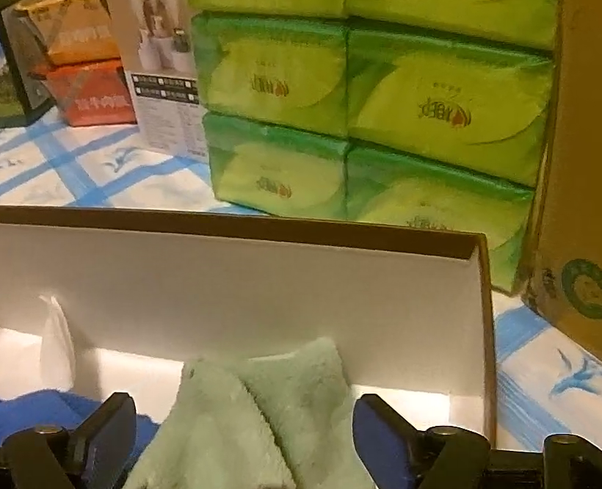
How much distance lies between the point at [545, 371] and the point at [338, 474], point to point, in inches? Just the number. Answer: 6
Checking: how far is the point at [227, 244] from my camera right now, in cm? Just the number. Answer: 26
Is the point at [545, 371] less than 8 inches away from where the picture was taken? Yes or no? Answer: No.
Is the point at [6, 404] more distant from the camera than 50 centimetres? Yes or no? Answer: No.
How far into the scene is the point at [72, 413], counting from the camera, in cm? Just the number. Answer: 24
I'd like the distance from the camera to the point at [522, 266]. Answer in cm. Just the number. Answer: 34
